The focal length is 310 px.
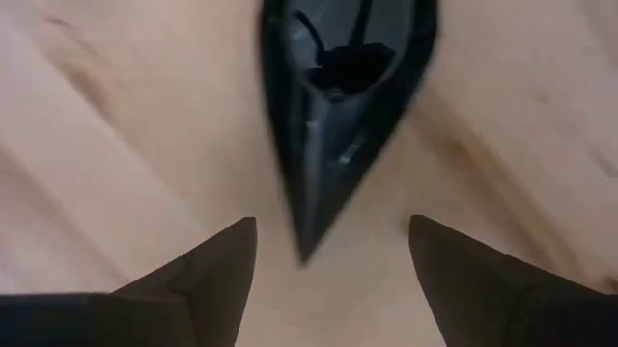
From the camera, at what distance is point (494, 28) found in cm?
9.1

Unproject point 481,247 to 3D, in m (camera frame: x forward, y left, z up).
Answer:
(0.081, -0.045, -0.019)

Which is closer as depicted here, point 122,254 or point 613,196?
point 613,196

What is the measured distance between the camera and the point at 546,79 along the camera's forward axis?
9.3cm

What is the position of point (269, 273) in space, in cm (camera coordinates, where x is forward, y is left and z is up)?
(12.1, 1.4, -3.8)

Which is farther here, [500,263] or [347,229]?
[347,229]

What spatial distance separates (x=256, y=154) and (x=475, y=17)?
0.080 metres

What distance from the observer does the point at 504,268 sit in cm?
6.9

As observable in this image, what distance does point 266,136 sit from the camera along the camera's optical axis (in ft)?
0.352

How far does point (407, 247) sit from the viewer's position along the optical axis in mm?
112

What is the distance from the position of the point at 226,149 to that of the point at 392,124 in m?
0.057

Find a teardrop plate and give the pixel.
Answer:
(338, 88)

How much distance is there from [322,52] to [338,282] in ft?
0.269

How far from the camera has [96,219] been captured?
0.406ft

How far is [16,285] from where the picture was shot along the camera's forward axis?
0.138 metres

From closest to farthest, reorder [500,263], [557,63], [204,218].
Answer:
[500,263] < [557,63] < [204,218]

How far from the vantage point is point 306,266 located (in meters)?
0.119

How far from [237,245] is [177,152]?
0.164 ft
